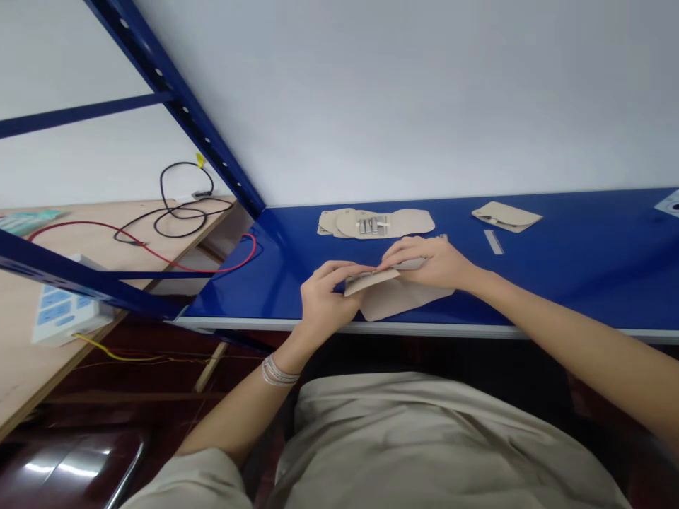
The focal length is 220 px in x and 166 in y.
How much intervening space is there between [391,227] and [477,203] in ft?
0.652

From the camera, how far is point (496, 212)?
420mm

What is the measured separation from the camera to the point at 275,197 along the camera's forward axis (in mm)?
575

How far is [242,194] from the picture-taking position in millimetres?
556

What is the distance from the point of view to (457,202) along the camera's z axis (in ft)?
1.544

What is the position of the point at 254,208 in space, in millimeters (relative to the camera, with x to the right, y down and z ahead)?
(-212, -155, 584)

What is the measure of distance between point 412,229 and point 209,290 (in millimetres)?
424

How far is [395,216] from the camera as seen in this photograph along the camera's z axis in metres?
0.473

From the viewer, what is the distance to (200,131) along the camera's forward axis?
44.4 cm

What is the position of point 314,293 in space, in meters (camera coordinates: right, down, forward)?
(-0.028, 0.060, 0.257)

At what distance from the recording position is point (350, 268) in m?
0.279

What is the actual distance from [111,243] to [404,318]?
1.979 ft

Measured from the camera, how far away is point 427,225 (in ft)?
1.432

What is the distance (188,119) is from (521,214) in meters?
0.652

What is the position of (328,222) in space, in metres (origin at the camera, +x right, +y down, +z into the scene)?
(-0.022, -0.089, 0.470)

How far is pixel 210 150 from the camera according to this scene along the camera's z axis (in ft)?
1.548
